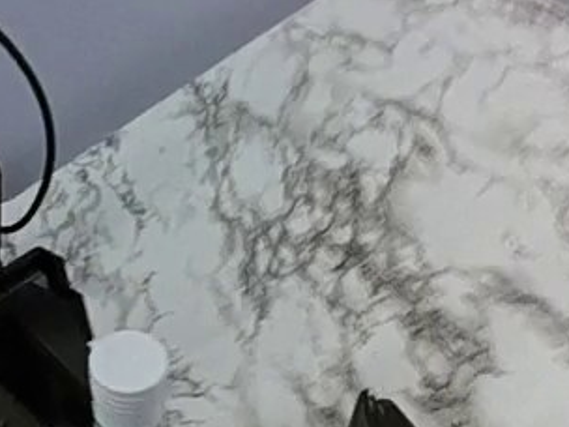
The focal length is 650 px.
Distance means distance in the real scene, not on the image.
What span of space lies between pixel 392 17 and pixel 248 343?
389mm

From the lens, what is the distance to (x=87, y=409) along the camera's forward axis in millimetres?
228

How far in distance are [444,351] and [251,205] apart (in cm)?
23.9

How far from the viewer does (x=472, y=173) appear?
520 millimetres

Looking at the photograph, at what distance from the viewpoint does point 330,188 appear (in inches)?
22.62

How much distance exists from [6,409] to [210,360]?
324 millimetres

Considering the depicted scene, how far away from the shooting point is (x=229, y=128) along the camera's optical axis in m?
0.682

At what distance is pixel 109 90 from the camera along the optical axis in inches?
30.88

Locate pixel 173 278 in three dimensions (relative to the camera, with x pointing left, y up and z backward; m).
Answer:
(0.100, -0.059, -0.580)

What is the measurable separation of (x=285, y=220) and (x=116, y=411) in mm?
423

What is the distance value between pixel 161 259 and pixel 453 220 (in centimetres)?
27.0

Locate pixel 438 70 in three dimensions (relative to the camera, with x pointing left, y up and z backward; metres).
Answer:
(-0.153, 0.134, -0.608)

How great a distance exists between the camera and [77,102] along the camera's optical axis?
0.775m

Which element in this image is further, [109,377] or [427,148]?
[427,148]

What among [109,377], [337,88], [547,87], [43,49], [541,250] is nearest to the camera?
[109,377]

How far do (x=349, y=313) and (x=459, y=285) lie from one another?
0.085 meters

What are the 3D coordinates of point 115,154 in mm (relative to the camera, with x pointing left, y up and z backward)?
(199, 69, -740)

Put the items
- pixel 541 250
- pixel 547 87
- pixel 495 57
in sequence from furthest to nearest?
1. pixel 495 57
2. pixel 547 87
3. pixel 541 250

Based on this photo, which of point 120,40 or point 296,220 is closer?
point 296,220

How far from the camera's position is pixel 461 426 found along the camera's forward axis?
0.401 metres

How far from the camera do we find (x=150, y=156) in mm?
708

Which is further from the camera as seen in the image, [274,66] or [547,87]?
[274,66]

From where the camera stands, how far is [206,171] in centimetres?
65.2
